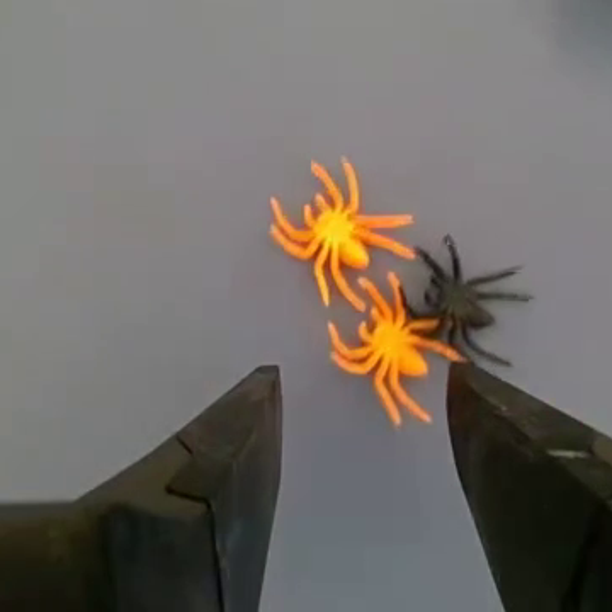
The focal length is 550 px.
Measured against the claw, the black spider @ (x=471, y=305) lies right.
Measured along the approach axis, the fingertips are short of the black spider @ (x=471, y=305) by 3.6 cm.
